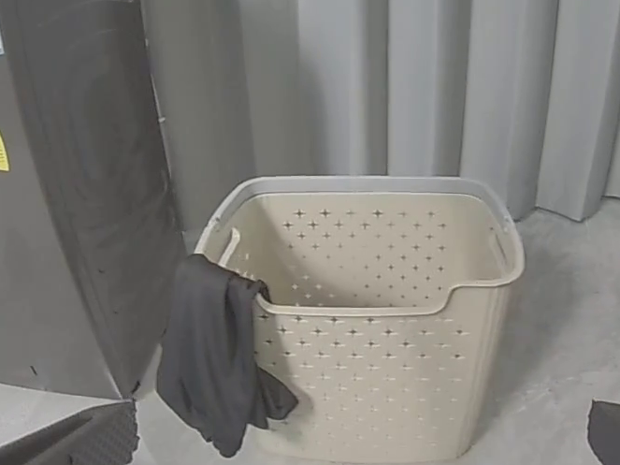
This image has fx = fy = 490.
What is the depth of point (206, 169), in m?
1.189
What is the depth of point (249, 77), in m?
1.050
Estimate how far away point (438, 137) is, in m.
1.117
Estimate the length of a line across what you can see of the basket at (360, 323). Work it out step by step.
Real span ≈ 42.2 cm
Edge pixels: (360, 176), (360, 462)
Span in pixels = 462 − 176 = 286 px
